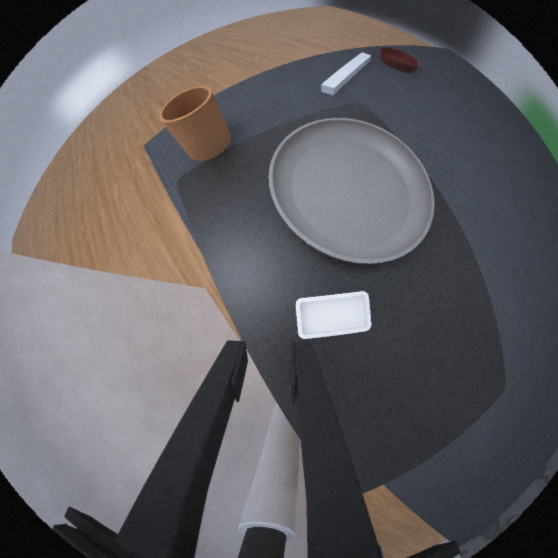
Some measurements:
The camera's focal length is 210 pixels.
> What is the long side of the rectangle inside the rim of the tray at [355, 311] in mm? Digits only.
62
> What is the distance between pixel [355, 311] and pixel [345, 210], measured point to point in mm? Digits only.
103
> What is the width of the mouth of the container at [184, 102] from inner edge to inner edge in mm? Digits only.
58
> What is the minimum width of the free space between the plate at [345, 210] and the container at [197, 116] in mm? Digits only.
76
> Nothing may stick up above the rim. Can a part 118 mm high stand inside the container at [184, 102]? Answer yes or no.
No.
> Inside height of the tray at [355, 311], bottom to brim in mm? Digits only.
8
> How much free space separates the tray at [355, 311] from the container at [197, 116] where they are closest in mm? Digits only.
205
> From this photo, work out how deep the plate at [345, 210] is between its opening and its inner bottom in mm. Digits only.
22
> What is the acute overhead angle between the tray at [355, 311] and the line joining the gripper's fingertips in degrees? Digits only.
5
